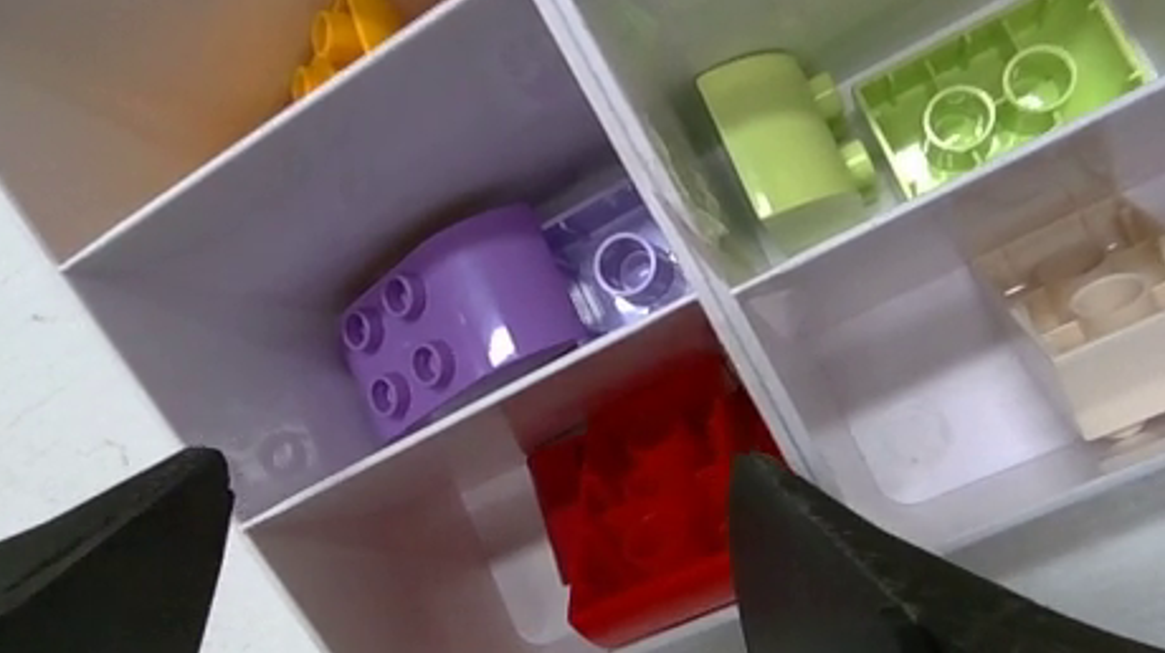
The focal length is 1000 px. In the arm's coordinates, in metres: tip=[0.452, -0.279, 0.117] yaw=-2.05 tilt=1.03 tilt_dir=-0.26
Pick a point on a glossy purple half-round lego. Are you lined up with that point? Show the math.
Glossy purple half-round lego: pixel (406, 292)
Where the gripper would land if lowered straight down: (569, 474)
Error right in the picture ≈ -0.034 m
Error up in the picture ≈ 0.037 m
Picture right, in the arm's axes = (cos(yaw), sin(yaw)) = (cos(-2.05), sin(-2.05)) = (-0.461, -0.887)
Picture up, in the arm's axes = (-sin(yaw), cos(yaw)) = (0.887, -0.461)
Move = error right · picture right + error up · picture up = -0.034 · (-0.461, -0.887) + 0.037 · (0.887, -0.461) = (0.048, 0.013) m
Goal = tip + move = (0.452, -0.279) + (0.048, 0.013) = (0.500, -0.266) m
Distance to move = √(0.048² + 0.013²) = 0.050 m
Lined up (within 0.02 m)? 0.050 ≥ 0.02, so no
